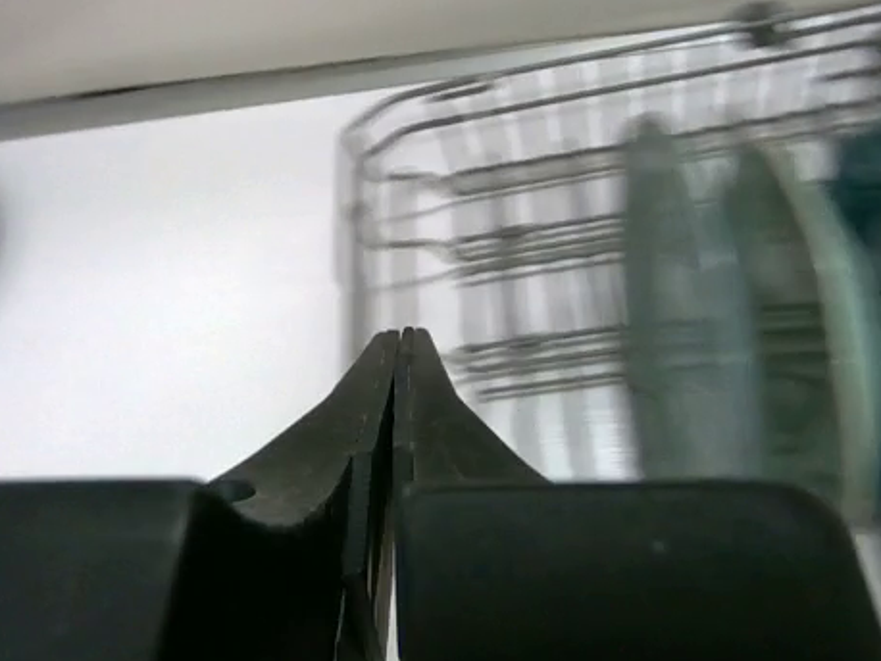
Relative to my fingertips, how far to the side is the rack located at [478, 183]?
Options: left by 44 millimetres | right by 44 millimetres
right by 44 millimetres
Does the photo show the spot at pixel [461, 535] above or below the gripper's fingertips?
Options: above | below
below
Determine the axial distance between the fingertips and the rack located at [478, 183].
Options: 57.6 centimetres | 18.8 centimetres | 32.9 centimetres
32.9 centimetres
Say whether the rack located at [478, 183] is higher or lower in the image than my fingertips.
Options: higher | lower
higher
